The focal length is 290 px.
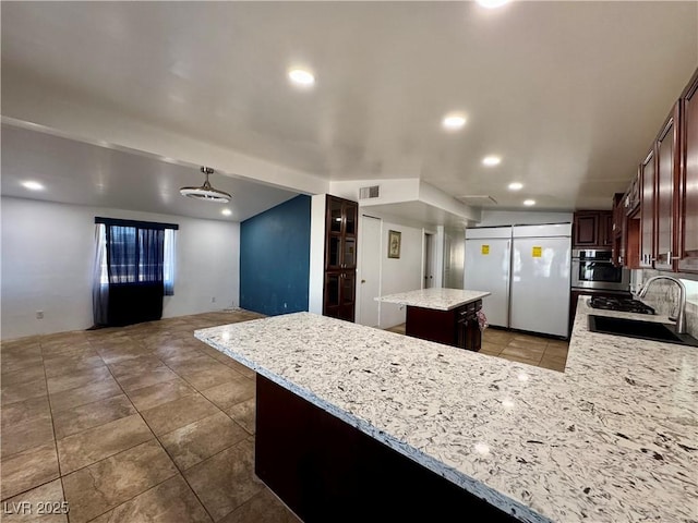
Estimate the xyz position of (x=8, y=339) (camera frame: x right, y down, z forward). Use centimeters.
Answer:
(-496, 113, 420)

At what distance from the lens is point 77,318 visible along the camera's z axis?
4836 mm

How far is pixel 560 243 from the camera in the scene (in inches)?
187

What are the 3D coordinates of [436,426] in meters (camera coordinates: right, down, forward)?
(0.23, 0.43, 0.76)

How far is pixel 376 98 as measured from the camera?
175 cm

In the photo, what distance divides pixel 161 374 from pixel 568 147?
447cm

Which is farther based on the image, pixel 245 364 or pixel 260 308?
pixel 260 308

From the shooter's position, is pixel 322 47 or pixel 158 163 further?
pixel 158 163

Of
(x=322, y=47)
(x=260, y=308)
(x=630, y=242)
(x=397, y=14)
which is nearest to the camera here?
(x=397, y=14)

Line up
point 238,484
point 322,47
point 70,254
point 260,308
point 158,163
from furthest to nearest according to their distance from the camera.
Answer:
point 260,308, point 70,254, point 158,163, point 238,484, point 322,47

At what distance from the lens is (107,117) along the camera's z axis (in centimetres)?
212

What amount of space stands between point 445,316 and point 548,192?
2.30 m

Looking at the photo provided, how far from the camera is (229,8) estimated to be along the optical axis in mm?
1146

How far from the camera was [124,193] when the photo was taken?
4.43 meters

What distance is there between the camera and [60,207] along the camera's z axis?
4590 mm

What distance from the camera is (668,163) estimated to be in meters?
1.28

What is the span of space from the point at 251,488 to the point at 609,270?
5534 mm

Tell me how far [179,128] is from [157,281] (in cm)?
426

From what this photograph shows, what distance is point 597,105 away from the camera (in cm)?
164

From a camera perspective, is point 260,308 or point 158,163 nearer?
point 158,163

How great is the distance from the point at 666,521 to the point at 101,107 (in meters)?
3.18

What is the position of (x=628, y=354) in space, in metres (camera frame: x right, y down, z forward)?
(1.37, 0.46, 1.42)

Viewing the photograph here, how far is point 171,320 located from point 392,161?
5.18 m
